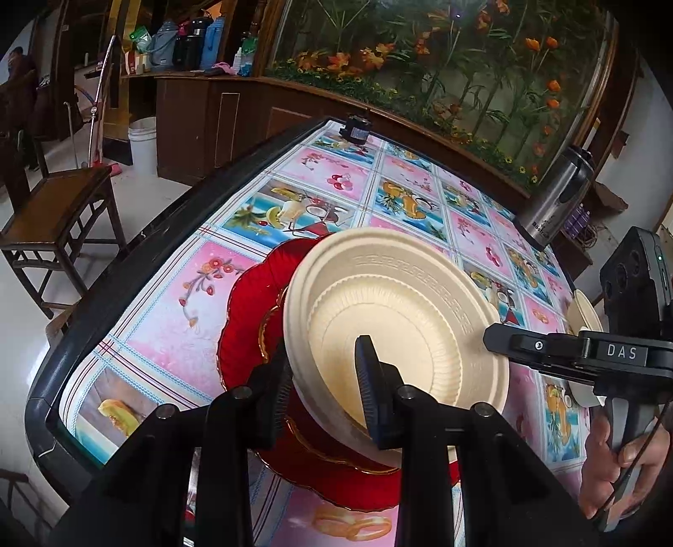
Query: Which is nearer to the camera, would you say: the spot at pixel column 392, row 477 or the spot at pixel column 177, row 245?
Result: the spot at pixel column 392, row 477
Query: How big is the depth gap between the spot at pixel column 222, row 114 and the spot at pixel column 130, row 404?
Result: 1046 mm
Query: How far does the spot at pixel column 115, row 167 lie from the point of view of this shot?
Result: 1379 mm
Query: What is the direct line distance between the spot at pixel column 222, row 114 and the spot at pixel column 392, row 477?
Result: 1582 mm
Query: Give the 3D distance separating the spot at pixel column 519, row 389 and the spot at pixel column 130, row 404.
Result: 368 mm
Query: I need to know which is nearer the camera, the spot at pixel column 519, row 389 or the spot at pixel column 334, row 121.
Result: the spot at pixel column 519, row 389
